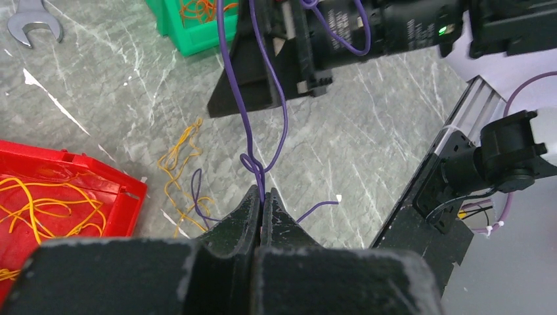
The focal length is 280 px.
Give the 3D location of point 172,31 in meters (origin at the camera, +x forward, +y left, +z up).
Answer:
(0.342, 0.128, 0.156)

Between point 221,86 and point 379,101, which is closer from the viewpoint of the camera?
point 221,86

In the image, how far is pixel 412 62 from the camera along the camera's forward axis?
1.800 ft

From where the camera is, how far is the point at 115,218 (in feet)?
0.813

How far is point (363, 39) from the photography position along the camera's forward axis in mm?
217

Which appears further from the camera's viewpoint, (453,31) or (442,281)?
(442,281)

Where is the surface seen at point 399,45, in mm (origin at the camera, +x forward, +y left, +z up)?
(216, -93, 87)

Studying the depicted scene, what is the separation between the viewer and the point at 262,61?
0.217m

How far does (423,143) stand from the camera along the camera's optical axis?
48.1cm

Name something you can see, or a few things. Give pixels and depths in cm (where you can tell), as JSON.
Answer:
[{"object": "red bin", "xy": [98, 172], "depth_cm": 23.2}, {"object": "thin purple cable", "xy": [244, 113]}]

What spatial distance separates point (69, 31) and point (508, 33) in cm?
43.2

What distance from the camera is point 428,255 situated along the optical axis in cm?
40.0

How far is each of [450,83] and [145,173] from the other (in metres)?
0.587

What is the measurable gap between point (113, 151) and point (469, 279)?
507 mm

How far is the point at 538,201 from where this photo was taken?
20.96 inches

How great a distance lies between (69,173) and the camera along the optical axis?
0.809 ft

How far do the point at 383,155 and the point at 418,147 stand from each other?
0.257 feet

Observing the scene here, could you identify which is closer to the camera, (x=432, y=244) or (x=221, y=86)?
(x=221, y=86)
